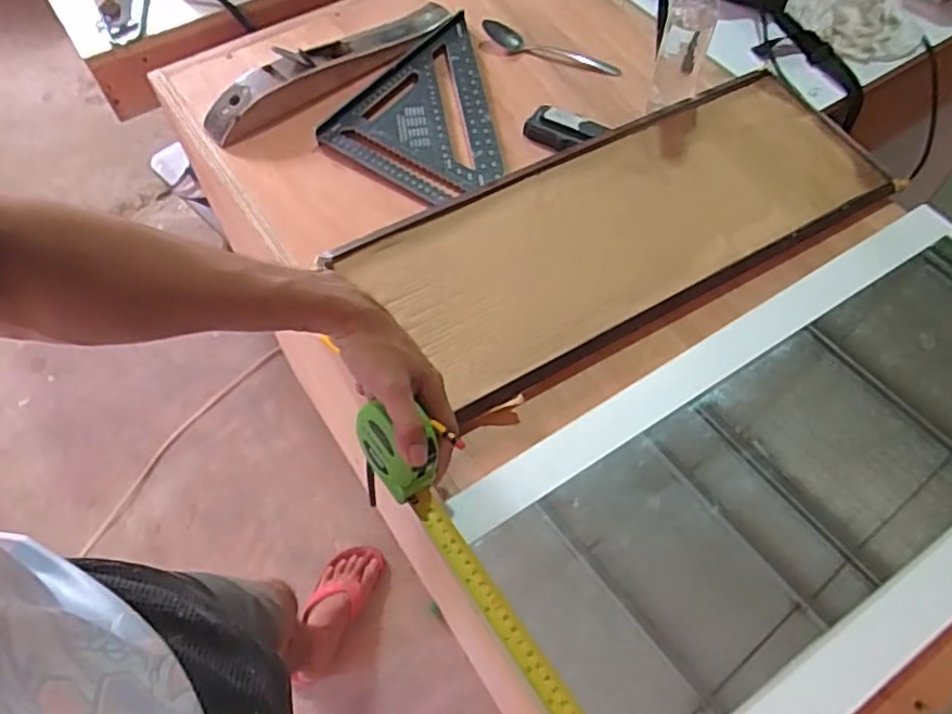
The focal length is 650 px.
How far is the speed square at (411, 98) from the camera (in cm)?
82.1
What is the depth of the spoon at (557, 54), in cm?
88.1
